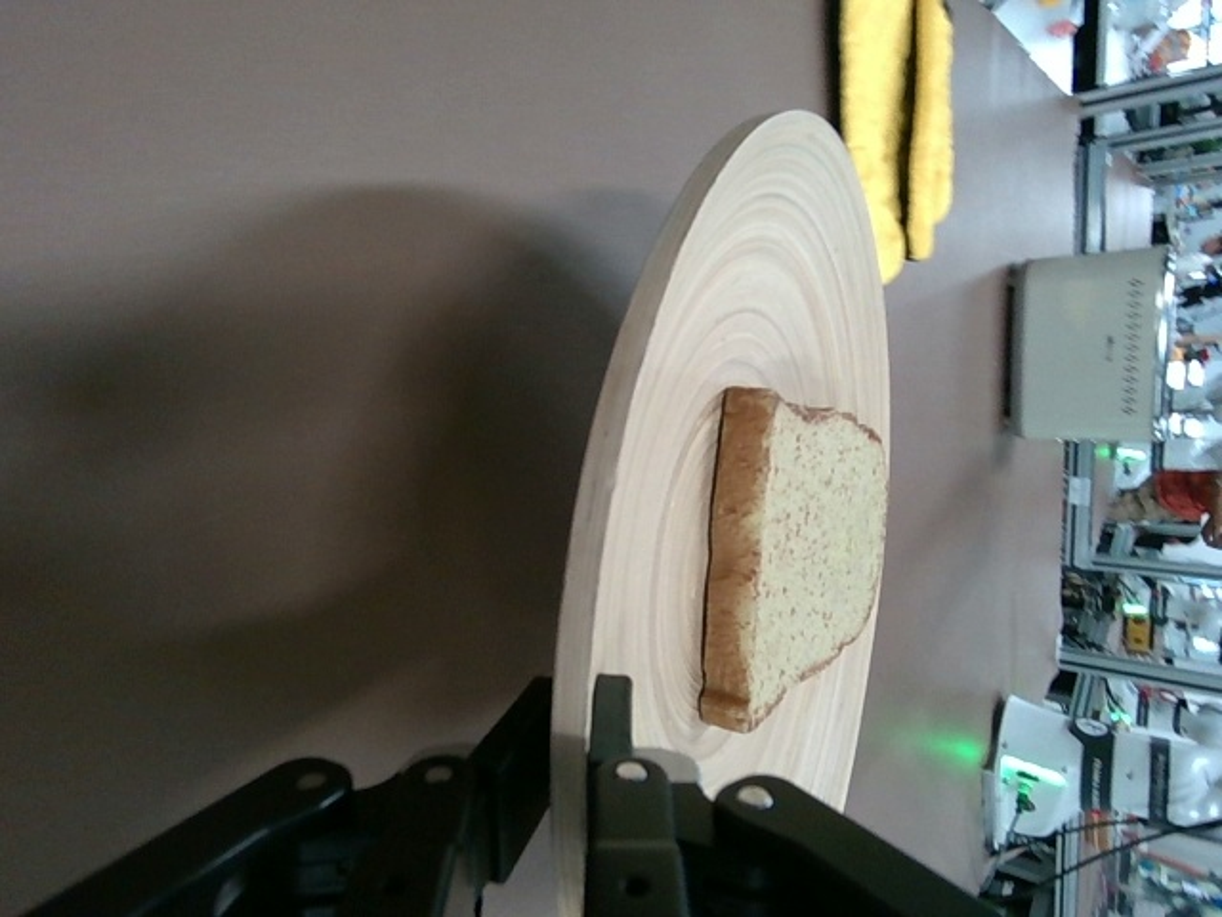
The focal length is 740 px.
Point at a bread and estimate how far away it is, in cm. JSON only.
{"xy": [793, 554], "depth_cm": 24.0}
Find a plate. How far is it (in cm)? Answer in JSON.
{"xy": [764, 287], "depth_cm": 23.2}
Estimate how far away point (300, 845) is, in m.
0.102
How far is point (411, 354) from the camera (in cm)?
24.0
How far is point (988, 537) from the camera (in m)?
0.993
